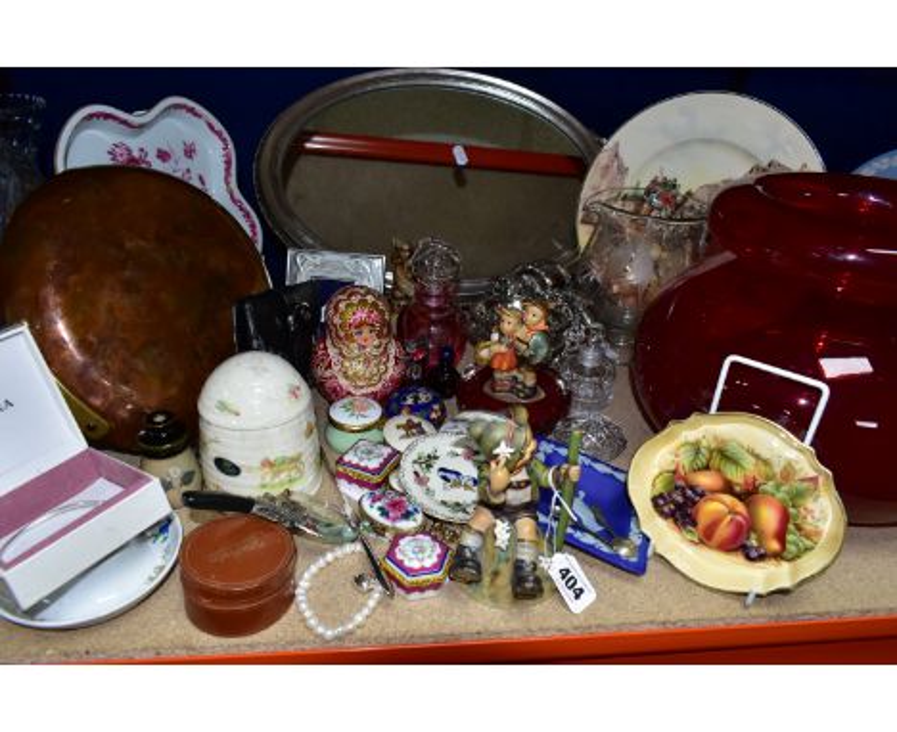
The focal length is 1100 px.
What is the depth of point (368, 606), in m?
0.758
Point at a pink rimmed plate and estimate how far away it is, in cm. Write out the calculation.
Pixel: (160, 150)
Endpoints: (69, 119), (257, 217)
Size in the image = √((257 - 69)² + (217 - 119)²) = 212 px
Physical size ≈ 19.0 cm
Depth = focal length × physical size / size in the image = 1100 × 19.0 / 212 = 98.6 cm
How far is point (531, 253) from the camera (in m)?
1.089
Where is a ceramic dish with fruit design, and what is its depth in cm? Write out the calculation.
Pixel: (736, 503)
Endpoints: (633, 458), (840, 547)
Size in the image = √((840 - 633)² + (547 - 458)²) = 225 px
Physical size ≈ 15.9 cm
Depth = focal length × physical size / size in the image = 1100 × 15.9 / 225 = 77.7 cm
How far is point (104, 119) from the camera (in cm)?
93.1
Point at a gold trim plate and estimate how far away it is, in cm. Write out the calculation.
Pixel: (733, 562)
Endpoints: (639, 449), (832, 560)
Size in the image = √((832 - 639)² + (560 - 449)²) = 223 px
Physical size ≈ 15.8 cm
Depth = focal length × physical size / size in the image = 1100 × 15.8 / 223 = 77.9 cm
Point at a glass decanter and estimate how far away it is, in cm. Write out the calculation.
Pixel: (434, 301)
Endpoints: (432, 238), (434, 365)
Size in the image = √((434 - 432)² + (365 - 238)²) = 127 px
Physical size ≈ 11.2 cm
Depth = focal length × physical size / size in the image = 1100 × 11.2 / 127 = 97.0 cm
